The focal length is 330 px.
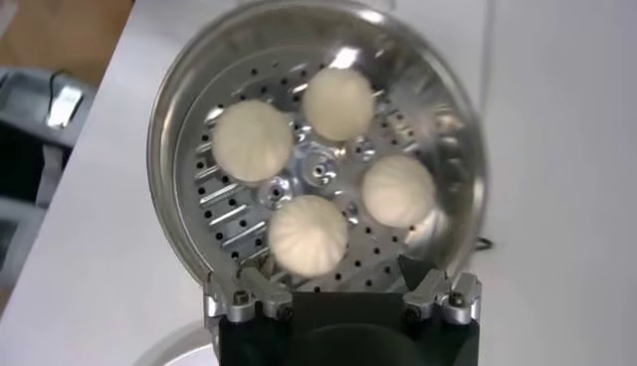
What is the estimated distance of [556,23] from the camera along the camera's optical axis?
0.638 meters

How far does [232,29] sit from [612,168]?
721 mm

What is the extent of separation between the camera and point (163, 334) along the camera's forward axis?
0.409 m

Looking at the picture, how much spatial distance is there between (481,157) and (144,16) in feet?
1.688

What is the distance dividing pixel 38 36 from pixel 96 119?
1039 mm

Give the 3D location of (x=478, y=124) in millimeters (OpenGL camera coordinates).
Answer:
(155, 61, -326)

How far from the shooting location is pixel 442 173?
1.164 feet

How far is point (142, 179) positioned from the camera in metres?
0.444

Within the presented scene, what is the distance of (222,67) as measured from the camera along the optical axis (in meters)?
0.331

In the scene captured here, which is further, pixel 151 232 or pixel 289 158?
pixel 151 232

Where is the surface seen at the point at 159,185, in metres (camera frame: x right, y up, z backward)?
(-0.129, 0.001, -0.261)

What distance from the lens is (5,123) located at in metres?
0.783

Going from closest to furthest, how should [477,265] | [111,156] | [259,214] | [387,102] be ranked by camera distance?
1. [259,214]
2. [387,102]
3. [111,156]
4. [477,265]

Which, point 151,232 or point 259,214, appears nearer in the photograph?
point 259,214

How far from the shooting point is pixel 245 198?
12.81 inches

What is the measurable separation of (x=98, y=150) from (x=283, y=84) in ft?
0.907

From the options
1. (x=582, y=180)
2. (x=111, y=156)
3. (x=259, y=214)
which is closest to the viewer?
(x=259, y=214)

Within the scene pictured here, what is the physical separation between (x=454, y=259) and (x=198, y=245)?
0.232 meters

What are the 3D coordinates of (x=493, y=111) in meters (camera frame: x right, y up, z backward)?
(0.312, 0.137, -0.599)

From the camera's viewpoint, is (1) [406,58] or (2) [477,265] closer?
(1) [406,58]

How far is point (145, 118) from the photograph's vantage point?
0.462 m

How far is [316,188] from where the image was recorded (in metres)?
0.346

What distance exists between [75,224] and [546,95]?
793 mm
